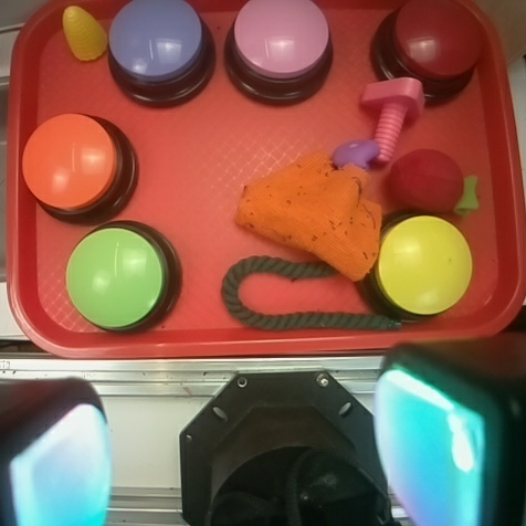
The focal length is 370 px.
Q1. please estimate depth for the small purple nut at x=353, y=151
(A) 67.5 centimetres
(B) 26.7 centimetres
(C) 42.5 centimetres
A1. (B)

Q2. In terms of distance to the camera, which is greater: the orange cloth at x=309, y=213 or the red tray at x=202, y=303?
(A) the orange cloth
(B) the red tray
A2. (B)

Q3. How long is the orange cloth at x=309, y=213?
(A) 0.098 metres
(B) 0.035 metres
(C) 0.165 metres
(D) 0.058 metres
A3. (A)

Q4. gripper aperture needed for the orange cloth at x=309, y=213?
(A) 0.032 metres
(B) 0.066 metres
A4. (B)

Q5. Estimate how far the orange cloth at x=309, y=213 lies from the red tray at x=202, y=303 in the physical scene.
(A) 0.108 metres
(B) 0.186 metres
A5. (A)

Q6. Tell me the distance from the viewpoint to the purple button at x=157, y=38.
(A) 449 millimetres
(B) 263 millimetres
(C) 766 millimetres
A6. (B)

